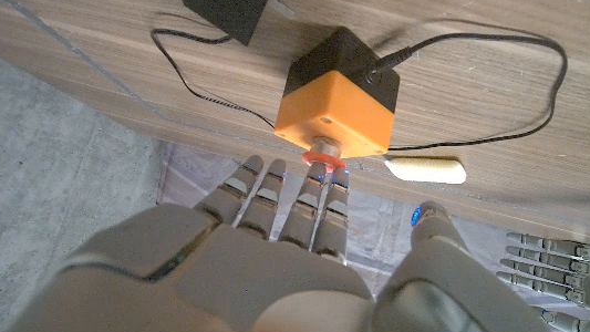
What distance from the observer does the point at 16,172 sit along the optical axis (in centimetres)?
49.1

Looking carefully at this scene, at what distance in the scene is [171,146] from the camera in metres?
0.805

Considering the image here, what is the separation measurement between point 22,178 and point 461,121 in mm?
748

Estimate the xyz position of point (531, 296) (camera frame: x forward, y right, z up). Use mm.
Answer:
(698, 726, -369)

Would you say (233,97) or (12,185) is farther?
(12,185)

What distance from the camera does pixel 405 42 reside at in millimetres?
177

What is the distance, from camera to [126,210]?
0.804 meters

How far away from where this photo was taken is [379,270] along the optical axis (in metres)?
0.698

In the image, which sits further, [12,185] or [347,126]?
[12,185]

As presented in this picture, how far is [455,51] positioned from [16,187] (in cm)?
73.2

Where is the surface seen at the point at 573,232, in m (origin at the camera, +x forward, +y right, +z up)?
(0.576, 0.698, -0.155)

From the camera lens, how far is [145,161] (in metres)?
0.854

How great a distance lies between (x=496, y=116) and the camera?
8.88 inches

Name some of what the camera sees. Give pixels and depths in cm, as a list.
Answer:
- black power adapter (229, 4): 15.0 cm

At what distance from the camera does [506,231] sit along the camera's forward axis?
740 millimetres

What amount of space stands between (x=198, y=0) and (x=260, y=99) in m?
0.173

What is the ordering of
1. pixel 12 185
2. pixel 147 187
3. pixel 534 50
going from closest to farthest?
pixel 534 50, pixel 12 185, pixel 147 187

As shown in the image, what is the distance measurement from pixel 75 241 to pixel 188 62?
0.631 meters
